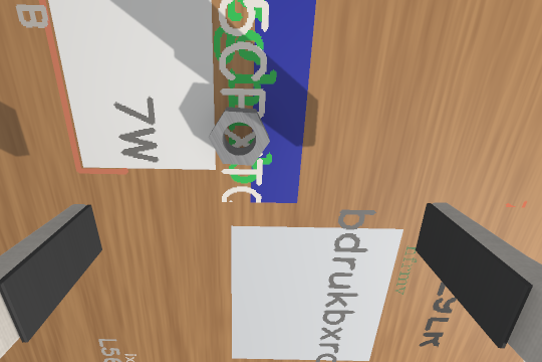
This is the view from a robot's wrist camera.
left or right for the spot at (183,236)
Left.
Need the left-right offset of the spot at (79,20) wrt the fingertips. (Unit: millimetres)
Left: 61 mm.
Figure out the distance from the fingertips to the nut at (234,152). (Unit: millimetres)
Approximately 31 mm.
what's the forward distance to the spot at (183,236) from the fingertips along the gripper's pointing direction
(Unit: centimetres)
Approximately 3.0 cm.
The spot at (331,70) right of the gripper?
Yes.
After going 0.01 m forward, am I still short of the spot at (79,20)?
Yes.
